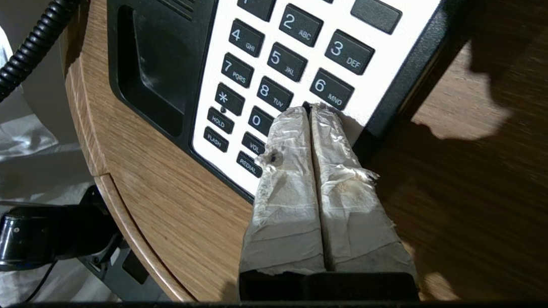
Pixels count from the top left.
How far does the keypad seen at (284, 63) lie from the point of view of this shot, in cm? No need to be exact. I'd estimate 12 cm.
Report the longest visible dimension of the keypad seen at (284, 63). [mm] Roughly 15 mm at its longest.
